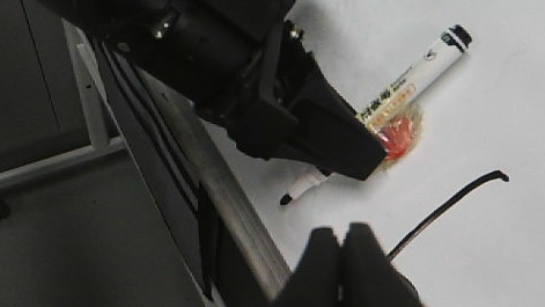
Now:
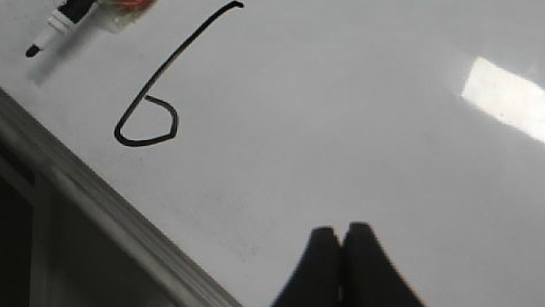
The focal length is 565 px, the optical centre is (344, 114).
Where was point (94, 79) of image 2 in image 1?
[341, 229]
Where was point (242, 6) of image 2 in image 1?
[506, 179]
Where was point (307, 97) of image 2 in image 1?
out of view
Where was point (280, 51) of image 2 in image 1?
out of view
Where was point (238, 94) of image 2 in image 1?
[493, 296]
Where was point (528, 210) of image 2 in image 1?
out of view
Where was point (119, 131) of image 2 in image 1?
hidden
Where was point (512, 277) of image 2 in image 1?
out of view
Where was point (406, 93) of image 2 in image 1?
out of view
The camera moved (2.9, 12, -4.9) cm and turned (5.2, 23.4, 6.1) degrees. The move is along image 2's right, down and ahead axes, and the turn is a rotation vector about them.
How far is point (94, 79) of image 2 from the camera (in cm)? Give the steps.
In image 1: (341, 229)
Lens distortion: small
Corrected for the turn = (341, 229) rotated by (-5.2, -23.4, -6.1) degrees = (110, 310)
Disparity in y = 310 - 79 = 231 px
Pixels from centre = 310 - 114 = 196 px
Depth = (focal length * move down - pixels from centre * move ahead) / disparity = (565 * 12 - 196 * (-4.9)) / 231 = (6780 - (-960.4)) / 231 = 7740.4 / 231 = 33.5 cm
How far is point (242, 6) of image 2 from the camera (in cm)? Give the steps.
In image 1: (506, 179)
Lens distortion: small
Corrected for the turn = (506, 179) rotated by (-5.2, -23.4, -6.1) degrees = (280, 224)
Disparity in y = 224 - 6 = 218 px
Pixels from centre = 224 - 114 = 110 px
Depth = (focal length * move down - pixels from centre * move ahead) / disparity = (565 * 12 - 110 * (-4.9)) / 218 = (6780 - (-539)) / 218 = 7319 / 218 = 33.6 cm
